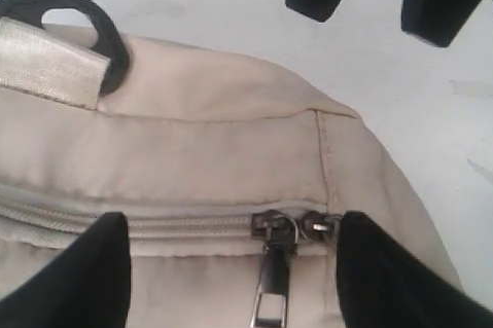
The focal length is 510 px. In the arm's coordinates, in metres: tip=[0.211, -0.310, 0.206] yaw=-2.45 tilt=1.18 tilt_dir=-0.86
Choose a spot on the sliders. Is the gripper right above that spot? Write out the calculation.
Sliders: pixel (274, 226)
Spot straight below the gripper: (237, 323)
Gap right in the image ≈ 0.011 m
Gap up in the image ≈ 0.022 m
Image right, in the arm's axes = (cos(yaw), sin(yaw)) = (cos(-2.45), sin(-2.45)) = (-0.770, -0.638)
Image up, in the arm's axes = (-sin(yaw), cos(yaw)) = (0.638, -0.770)
Move = gap right * image right + gap up * image up = 0.011 * (-0.770, -0.638) + 0.022 * (0.638, -0.770) = (0.006, -0.024) m
New position = tip + move = (0.211, -0.310) + (0.006, -0.024) = (0.217, -0.334) m
Length of the move = sqrt(0.006^2 + (-0.024)^2) = 0.025 m
Lined up (within 0.02 m)? 0.025 >= 0.02, so no
